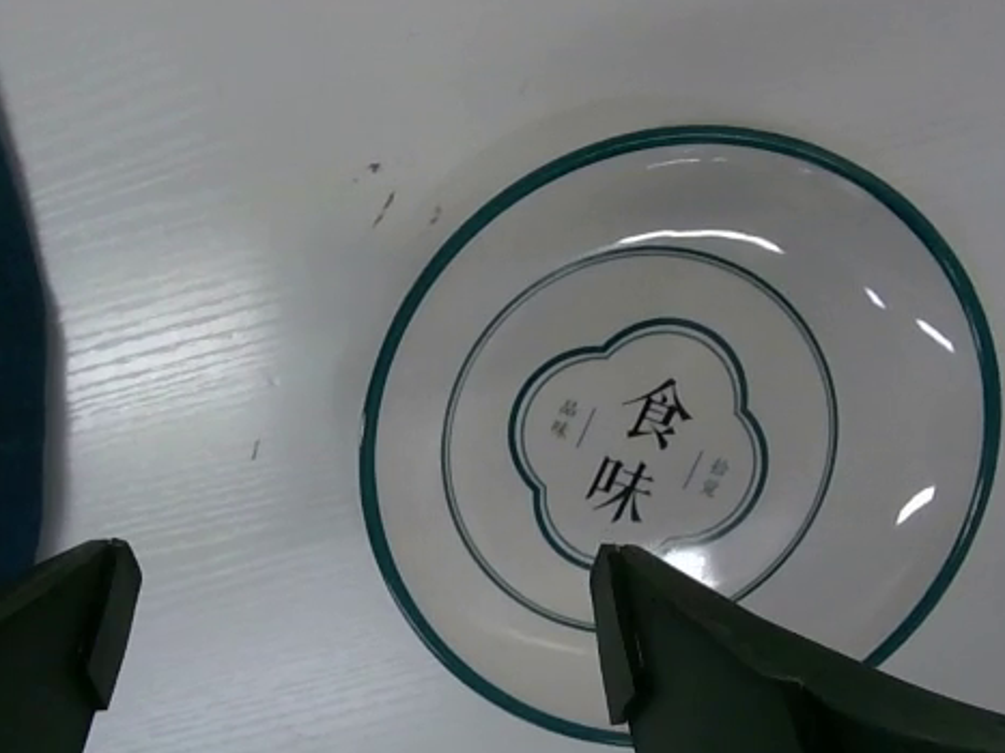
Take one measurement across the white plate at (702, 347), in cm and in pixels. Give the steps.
Physical size ~ 18.4 cm
Edges: (366, 519), (984, 325)
Size in pixels = sqrt((984 - 366)**2 + (519 - 325)**2) = 648 px
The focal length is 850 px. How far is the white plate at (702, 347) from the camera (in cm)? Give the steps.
Depth = focal length * physical size / size in pixels = 850 * 18.4 / 648 = 24.1 cm
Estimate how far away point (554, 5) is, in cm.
22.6
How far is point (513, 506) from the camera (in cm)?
25.6
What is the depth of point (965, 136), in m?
0.23
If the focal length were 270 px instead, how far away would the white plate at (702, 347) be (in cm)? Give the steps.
Depth = focal length * physical size / size in pixels = 270 * 18.4 / 648 = 7.7 cm
